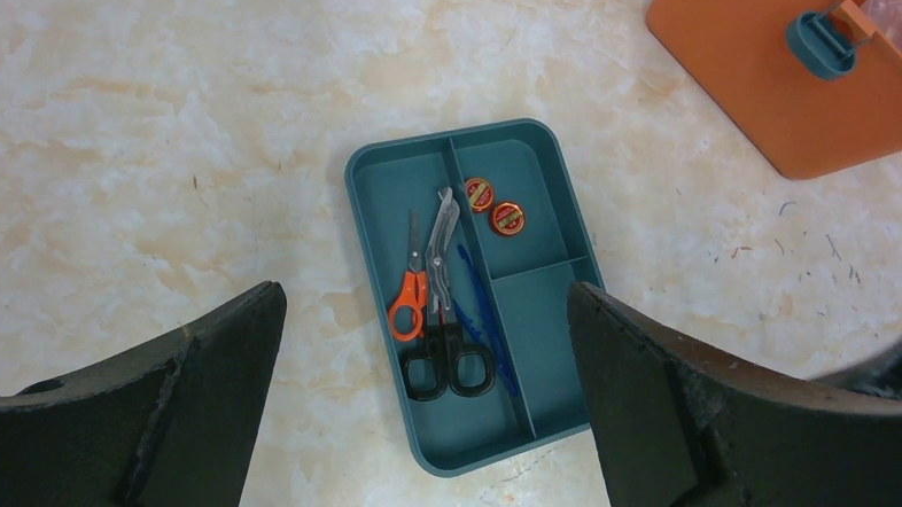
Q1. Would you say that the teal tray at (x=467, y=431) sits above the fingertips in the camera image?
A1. No.

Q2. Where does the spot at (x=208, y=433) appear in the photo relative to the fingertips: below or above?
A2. In the photo, the spot at (x=208, y=433) is below the fingertips.

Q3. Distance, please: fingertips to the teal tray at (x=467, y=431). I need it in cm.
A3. Approximately 21.2 centimetres.

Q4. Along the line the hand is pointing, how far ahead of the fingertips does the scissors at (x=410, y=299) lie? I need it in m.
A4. 0.099 metres in the pointing direction.

